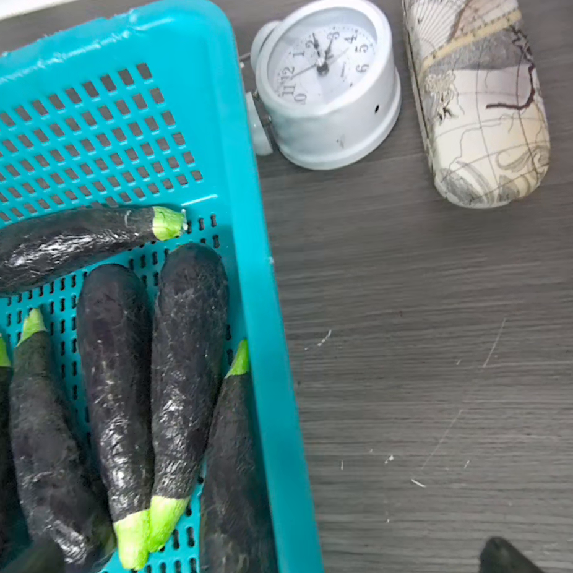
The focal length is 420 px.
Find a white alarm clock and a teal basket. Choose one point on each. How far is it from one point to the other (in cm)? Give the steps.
White alarm clock: pixel (322, 57), depth ≈ 24.7 cm
Teal basket: pixel (103, 117), depth ≈ 23.8 cm
Gap across the image ≈ 13.1 cm
Depth gap = 24.7 − 23.8 = 0.9 cm
Straight-line distance = √(gap across the image² + depth gap²) = √(13.1² + 0.9²) = 13.1 cm
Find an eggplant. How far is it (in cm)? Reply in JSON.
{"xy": [41, 248], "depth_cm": 27.9}
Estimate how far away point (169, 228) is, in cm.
27.6
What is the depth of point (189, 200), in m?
0.288
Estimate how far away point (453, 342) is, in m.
0.229
